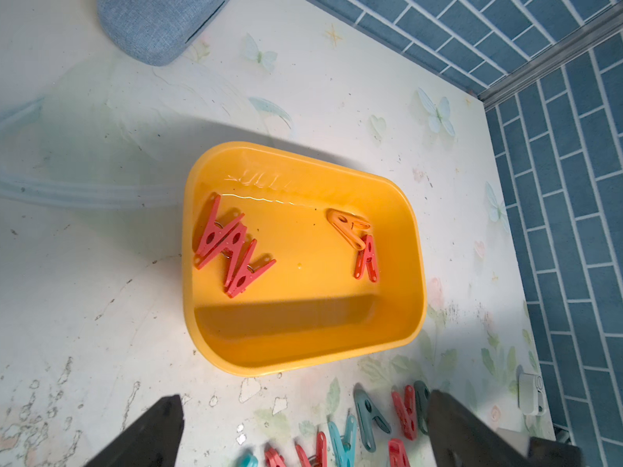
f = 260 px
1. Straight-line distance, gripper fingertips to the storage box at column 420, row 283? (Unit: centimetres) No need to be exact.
23
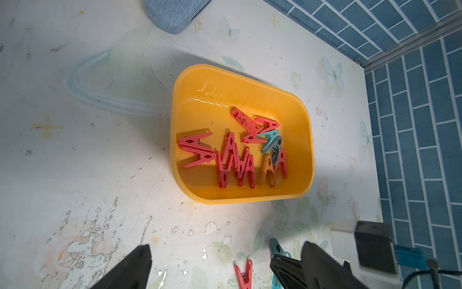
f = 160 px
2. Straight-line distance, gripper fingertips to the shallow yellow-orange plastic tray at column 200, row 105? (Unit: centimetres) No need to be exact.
21
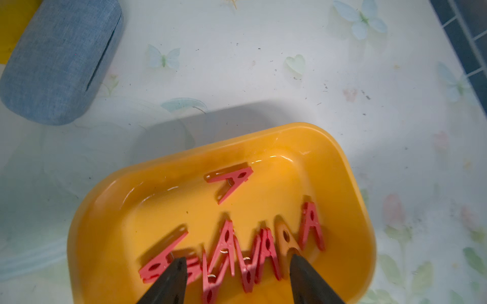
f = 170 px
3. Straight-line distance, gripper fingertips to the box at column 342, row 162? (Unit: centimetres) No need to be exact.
14
